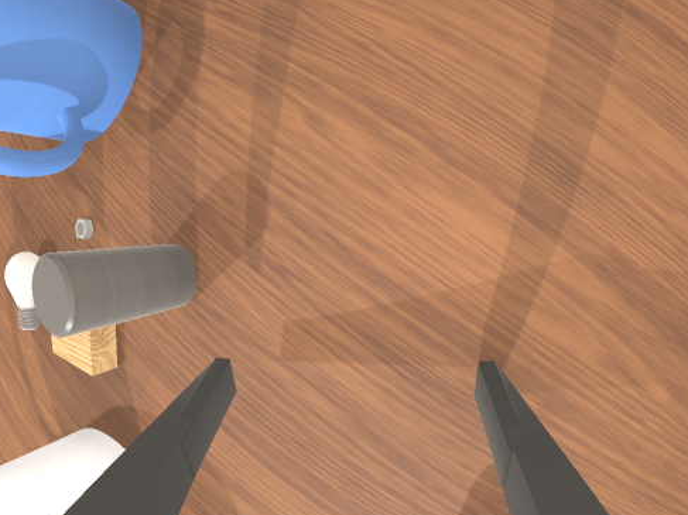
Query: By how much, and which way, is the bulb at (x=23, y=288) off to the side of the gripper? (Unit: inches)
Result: Just about 7.3 inches to the left.
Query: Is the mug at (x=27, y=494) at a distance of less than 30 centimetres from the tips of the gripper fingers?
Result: Yep.
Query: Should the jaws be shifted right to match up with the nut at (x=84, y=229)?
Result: Nope.
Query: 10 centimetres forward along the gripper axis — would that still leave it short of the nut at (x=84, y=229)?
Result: Nope.
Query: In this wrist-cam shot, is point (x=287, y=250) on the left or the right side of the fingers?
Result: The answer is left.
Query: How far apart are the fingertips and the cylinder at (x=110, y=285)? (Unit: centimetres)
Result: Distance is 8.5 centimetres.
